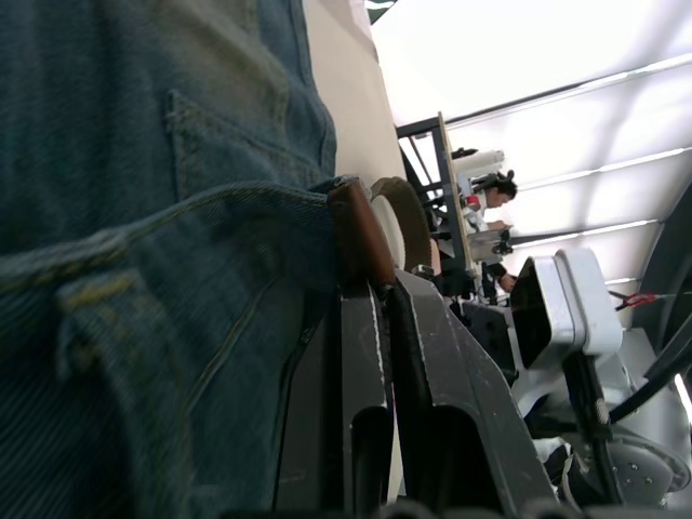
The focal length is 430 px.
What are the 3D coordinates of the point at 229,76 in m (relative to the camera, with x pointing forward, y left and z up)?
(0.189, 0.052, 0.082)

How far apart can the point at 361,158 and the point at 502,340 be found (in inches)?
10.20

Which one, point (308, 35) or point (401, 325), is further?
point (308, 35)

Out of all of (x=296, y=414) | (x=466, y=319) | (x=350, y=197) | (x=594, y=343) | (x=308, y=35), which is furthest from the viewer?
(x=308, y=35)

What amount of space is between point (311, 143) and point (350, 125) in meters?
0.136

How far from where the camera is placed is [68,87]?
107 mm

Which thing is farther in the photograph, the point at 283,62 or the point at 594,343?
the point at 283,62

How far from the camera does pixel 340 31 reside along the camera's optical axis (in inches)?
17.14

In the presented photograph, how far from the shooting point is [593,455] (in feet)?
0.567

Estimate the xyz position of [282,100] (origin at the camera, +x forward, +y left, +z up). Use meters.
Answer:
(0.244, 0.036, 0.091)

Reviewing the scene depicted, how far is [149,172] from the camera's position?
124mm

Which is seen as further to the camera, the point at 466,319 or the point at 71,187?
the point at 466,319

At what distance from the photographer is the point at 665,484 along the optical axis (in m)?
0.247

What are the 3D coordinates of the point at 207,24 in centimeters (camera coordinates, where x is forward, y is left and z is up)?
(17.9, 5.9, 10.0)

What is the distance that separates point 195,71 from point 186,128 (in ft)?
0.100

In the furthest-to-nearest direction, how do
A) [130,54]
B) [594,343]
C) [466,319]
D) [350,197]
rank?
[466,319] > [594,343] > [130,54] > [350,197]

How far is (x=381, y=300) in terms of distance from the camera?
84 millimetres

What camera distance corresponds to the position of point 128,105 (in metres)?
0.123

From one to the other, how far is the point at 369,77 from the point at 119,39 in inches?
17.68

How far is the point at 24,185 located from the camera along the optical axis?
9.1 centimetres

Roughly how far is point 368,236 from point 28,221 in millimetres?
71

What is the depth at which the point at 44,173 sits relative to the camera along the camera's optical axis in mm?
96

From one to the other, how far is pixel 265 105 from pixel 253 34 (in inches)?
1.57
